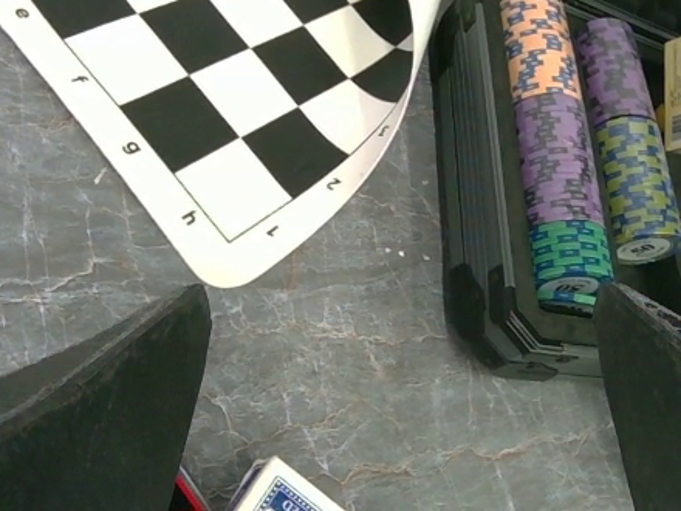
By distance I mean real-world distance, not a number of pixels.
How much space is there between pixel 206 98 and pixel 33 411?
0.24 m

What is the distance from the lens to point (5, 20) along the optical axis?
0.28 meters

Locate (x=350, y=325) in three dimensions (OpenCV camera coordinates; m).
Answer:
(0.005, 0.030, 0.296)

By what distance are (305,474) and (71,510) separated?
18.0cm

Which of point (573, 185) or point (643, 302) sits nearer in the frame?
point (643, 302)

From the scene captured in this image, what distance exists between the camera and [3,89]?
274 millimetres

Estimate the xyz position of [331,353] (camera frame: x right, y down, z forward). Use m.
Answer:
(-0.003, 0.041, 0.288)

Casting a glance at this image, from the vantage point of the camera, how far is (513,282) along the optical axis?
0.900 ft

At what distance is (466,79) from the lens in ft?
1.09

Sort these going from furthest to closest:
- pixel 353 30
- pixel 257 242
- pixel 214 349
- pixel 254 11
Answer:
1. pixel 353 30
2. pixel 254 11
3. pixel 257 242
4. pixel 214 349

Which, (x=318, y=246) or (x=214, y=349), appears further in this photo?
(x=318, y=246)

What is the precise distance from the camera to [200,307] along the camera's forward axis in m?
0.15

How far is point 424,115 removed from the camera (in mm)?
361

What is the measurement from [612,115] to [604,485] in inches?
7.26

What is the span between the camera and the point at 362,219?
32.0cm

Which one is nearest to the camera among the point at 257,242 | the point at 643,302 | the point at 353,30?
the point at 643,302

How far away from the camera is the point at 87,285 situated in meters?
0.26

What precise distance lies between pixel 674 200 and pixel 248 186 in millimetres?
204

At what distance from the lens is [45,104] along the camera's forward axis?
0.914ft

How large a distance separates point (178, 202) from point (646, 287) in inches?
9.10

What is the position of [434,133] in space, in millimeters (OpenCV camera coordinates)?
(51, -66, 357)

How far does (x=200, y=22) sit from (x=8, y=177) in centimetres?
11.6

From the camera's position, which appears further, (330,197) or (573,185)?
(330,197)
